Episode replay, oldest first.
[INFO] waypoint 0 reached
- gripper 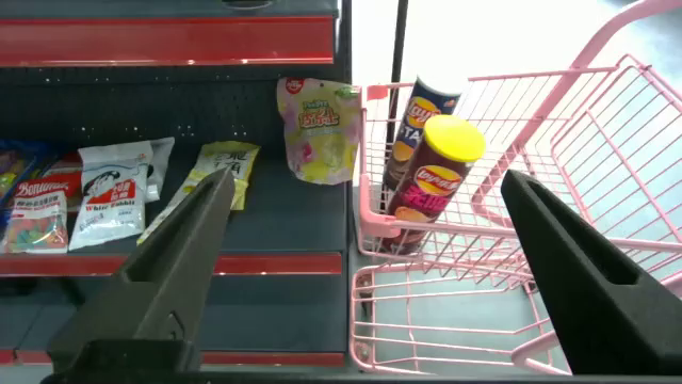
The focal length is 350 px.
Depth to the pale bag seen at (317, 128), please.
approximately 67.1 centimeters

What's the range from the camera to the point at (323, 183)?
approximately 71.7 centimeters

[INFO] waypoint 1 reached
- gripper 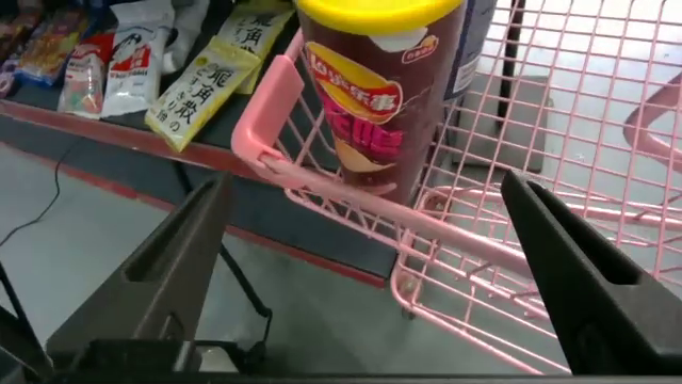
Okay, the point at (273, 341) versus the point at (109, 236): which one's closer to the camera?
the point at (273, 341)

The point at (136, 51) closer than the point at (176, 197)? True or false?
true

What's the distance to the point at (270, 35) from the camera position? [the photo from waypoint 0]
approximately 31.7 centimeters

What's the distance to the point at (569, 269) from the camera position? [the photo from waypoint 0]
approximately 8.4 centimeters

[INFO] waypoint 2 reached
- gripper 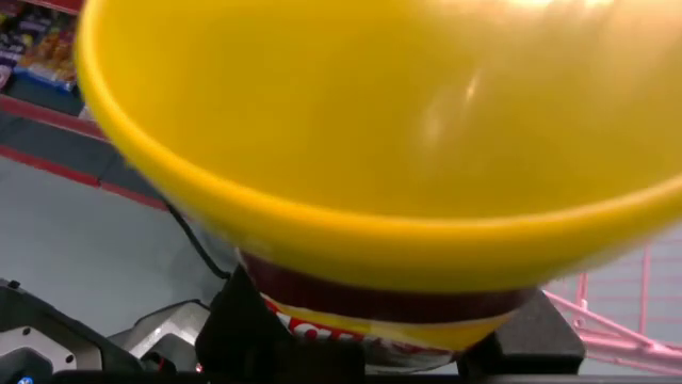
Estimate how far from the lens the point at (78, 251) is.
approximately 114.7 centimeters

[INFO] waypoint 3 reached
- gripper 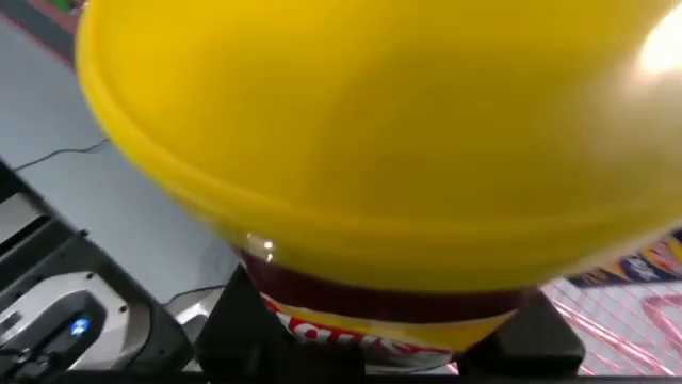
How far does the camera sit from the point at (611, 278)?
approximately 45.2 centimeters

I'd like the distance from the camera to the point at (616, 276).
approximately 44.2 centimeters

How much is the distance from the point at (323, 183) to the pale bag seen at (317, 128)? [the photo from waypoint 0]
approximately 11.3 centimeters

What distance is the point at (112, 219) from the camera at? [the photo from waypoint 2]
approximately 117.9 centimeters

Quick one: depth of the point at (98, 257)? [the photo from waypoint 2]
approximately 114.0 centimeters

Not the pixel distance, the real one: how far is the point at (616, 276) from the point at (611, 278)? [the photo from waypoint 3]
approximately 1.2 centimeters

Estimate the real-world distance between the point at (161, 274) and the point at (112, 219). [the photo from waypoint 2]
approximately 26.5 centimeters

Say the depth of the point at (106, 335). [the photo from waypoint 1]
approximately 6.2 centimeters

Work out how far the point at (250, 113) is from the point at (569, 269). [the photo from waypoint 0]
approximately 73.0 centimeters

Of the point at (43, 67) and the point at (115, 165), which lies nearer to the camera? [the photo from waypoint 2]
the point at (43, 67)

